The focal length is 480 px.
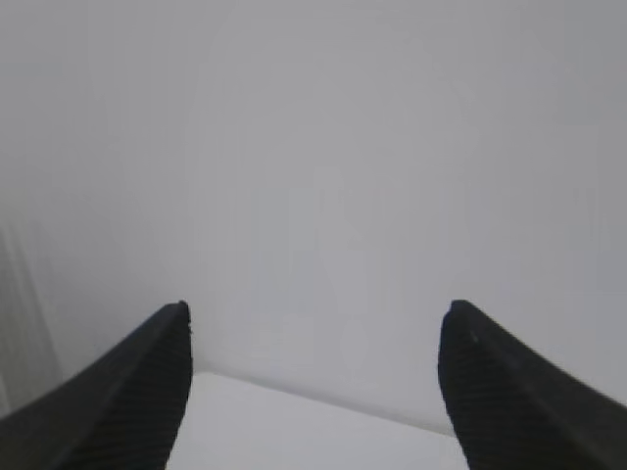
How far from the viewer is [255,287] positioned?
78.4cm

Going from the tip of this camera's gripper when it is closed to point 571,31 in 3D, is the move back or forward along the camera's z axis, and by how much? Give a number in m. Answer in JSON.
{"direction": "forward", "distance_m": 0.375}

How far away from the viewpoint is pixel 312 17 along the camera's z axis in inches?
22.88

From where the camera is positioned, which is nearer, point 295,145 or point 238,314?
point 295,145

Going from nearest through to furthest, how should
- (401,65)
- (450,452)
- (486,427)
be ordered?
(486,427) < (401,65) < (450,452)

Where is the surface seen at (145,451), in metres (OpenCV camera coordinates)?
(-0.032, 0.044, 0.092)

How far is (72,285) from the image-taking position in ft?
3.192

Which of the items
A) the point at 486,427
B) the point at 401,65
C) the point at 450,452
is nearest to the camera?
the point at 486,427

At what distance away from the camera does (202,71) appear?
0.671 m

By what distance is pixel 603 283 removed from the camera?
58.0 centimetres

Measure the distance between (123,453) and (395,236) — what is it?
0.595 meters

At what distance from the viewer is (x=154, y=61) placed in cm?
69.2

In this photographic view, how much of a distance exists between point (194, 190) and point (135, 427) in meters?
0.692

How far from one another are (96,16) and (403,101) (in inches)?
18.12

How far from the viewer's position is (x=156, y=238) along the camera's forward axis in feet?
2.714

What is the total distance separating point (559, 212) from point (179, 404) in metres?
0.566

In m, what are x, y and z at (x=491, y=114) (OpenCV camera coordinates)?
(0.203, -0.119, 0.559)

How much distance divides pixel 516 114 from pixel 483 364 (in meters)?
0.517

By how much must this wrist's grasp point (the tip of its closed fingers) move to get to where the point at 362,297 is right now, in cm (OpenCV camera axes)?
(7.1, 9.4, 59.2)

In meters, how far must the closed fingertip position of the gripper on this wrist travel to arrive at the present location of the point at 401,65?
0.502

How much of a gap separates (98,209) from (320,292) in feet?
1.406

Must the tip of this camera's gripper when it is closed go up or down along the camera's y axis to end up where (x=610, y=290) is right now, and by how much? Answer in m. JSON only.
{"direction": "down", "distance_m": 0.062}

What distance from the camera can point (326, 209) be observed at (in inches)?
26.81

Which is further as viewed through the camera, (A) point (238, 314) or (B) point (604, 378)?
(A) point (238, 314)

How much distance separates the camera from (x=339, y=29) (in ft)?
1.889

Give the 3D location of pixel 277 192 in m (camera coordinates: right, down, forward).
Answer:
(-0.056, -0.036, 0.700)
